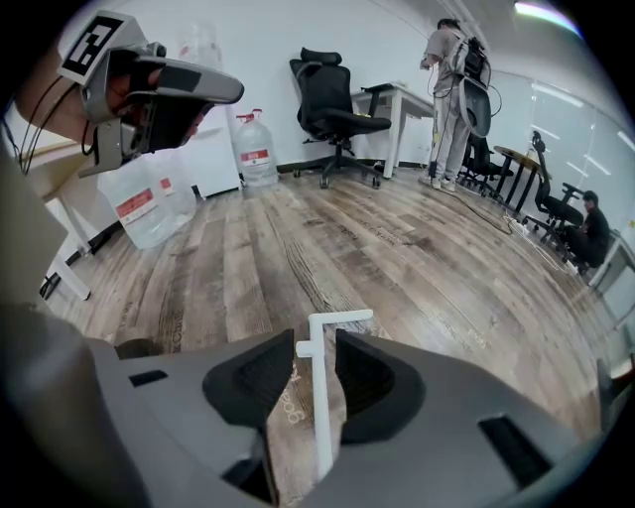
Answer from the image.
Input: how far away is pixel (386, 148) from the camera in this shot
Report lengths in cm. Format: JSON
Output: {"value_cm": 150.6}
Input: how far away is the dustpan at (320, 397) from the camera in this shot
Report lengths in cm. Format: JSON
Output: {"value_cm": 16.5}
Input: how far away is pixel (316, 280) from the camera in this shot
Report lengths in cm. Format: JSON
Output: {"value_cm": 36.0}
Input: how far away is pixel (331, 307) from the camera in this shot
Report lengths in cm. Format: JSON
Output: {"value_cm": 30.6}
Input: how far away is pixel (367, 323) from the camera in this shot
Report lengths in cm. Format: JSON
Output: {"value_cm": 27.4}
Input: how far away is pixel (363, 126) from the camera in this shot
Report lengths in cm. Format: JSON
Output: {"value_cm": 67.8}
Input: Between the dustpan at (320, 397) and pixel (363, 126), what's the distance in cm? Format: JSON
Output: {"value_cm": 111.3}
